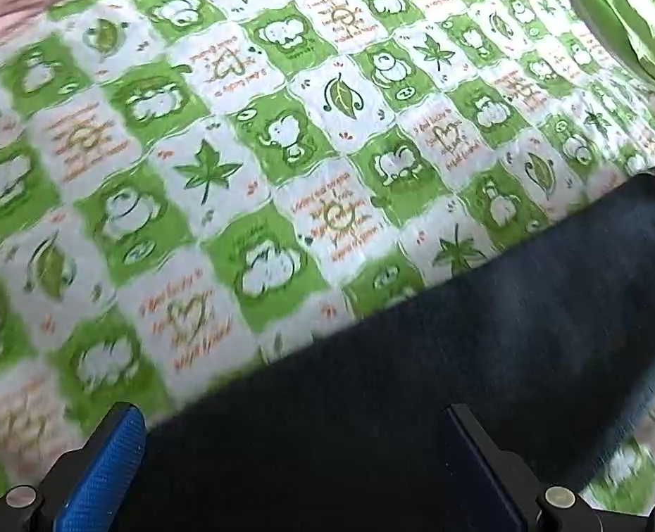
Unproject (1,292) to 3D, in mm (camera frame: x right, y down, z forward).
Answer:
(-134, 9, 143)

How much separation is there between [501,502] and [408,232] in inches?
5.64

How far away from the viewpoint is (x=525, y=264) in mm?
192

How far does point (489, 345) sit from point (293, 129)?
0.438 feet

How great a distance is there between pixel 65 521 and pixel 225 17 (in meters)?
0.233

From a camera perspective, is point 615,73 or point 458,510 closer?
point 458,510

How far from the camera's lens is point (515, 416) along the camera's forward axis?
0.165m

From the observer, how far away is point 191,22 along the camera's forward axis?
19.6cm

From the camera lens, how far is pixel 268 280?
179 mm

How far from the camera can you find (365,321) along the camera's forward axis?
17.4cm

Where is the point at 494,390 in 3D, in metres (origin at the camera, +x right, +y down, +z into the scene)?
(0.071, 0.051, 0.169)

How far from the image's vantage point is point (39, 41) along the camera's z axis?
166 mm

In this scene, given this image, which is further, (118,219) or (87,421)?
(118,219)

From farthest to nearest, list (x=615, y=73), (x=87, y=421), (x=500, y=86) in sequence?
(x=615, y=73) → (x=500, y=86) → (x=87, y=421)

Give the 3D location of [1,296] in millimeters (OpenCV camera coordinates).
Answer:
(-134, 11, 143)

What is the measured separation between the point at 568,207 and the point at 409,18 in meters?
0.150

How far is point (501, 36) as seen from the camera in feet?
0.869

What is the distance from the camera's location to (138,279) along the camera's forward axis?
0.164 metres

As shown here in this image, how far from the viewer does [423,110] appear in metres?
0.225

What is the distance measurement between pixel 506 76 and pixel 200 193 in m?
0.209

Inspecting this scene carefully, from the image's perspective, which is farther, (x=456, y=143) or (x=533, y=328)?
(x=456, y=143)

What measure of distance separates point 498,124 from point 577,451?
0.178m

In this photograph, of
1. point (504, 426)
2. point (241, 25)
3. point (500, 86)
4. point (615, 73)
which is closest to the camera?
point (504, 426)
